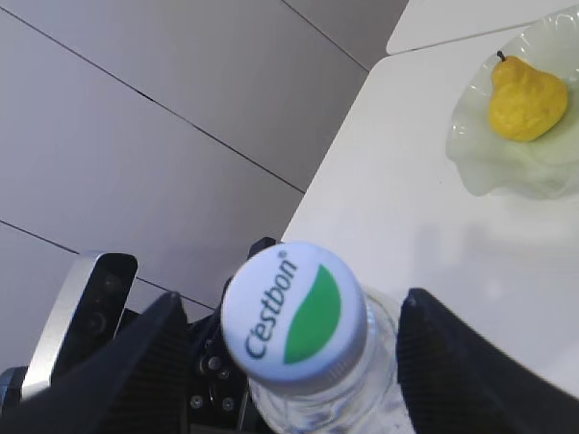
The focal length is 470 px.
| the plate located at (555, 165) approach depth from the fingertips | 33.7 centimeters |
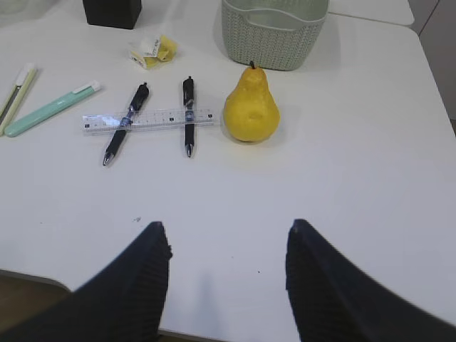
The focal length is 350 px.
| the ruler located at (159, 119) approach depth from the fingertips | 32.5 centimeters |
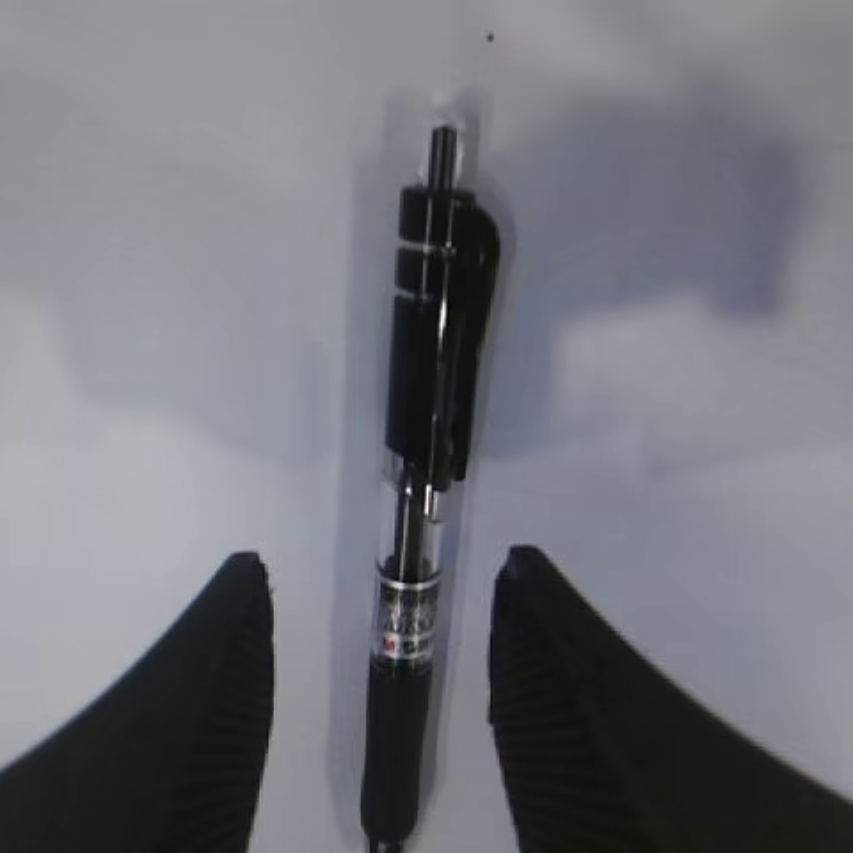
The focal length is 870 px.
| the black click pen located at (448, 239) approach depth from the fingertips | 3.0 centimeters |
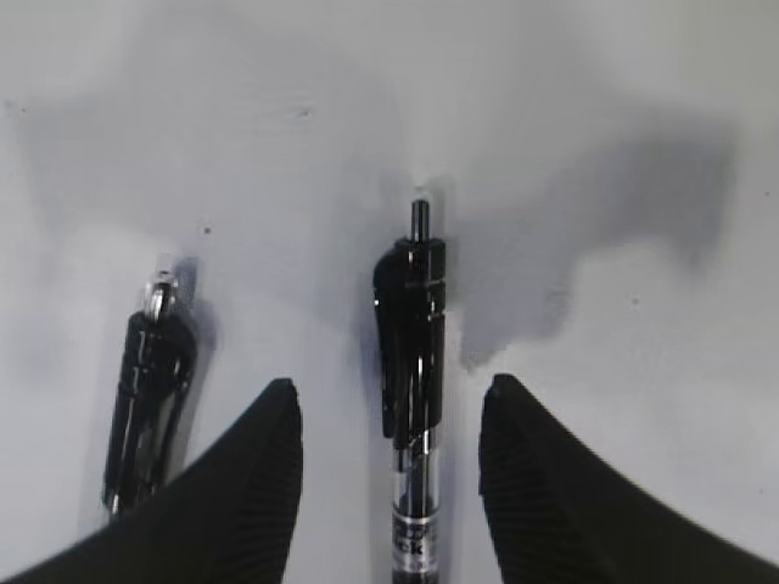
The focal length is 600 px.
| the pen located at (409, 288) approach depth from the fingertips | 1.5 centimeters |
